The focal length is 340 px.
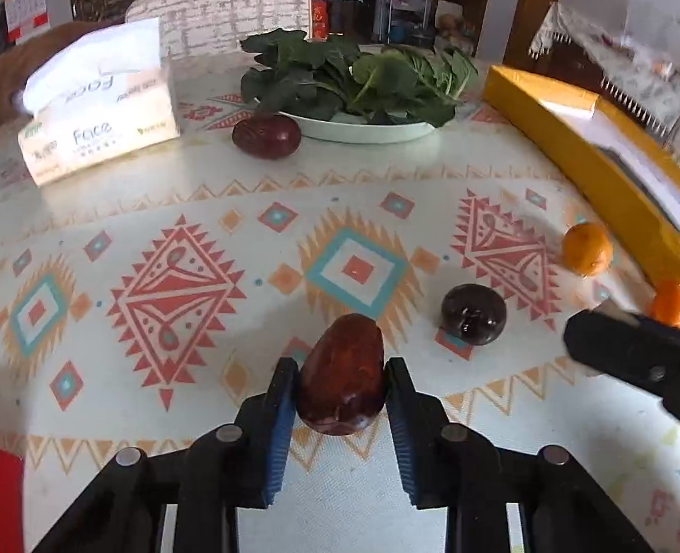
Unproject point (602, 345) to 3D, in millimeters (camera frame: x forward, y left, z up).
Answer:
(78, -78, -20)

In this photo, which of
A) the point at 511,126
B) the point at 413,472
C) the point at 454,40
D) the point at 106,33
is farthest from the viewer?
the point at 454,40

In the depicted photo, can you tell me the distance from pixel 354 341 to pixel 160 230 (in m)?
0.136

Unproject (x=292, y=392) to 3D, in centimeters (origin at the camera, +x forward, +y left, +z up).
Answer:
(10.7, 1.6, -3.8)

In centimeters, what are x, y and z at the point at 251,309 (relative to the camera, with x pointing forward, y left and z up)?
(15.1, 4.0, -1.5)

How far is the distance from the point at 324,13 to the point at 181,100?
6.248 feet

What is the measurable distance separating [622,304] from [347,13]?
362.4 centimetres

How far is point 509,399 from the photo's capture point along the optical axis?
5.09 inches

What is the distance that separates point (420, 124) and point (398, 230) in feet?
0.337

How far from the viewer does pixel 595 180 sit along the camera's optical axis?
21.7 cm

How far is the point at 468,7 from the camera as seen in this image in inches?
93.58

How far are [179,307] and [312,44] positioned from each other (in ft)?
0.756

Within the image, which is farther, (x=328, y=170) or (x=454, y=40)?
(x=454, y=40)

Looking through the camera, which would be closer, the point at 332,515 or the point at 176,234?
the point at 332,515

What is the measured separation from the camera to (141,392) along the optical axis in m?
0.121

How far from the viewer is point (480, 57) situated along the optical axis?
93.27 inches

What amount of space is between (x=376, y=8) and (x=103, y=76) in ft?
12.695

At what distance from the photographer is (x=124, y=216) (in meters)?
0.186

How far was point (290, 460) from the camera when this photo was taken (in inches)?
4.38

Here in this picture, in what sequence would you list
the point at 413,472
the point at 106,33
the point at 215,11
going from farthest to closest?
the point at 215,11
the point at 106,33
the point at 413,472

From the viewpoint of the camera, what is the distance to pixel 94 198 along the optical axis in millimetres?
197

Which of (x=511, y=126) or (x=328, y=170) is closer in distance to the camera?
(x=328, y=170)

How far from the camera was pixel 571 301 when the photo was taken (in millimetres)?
165
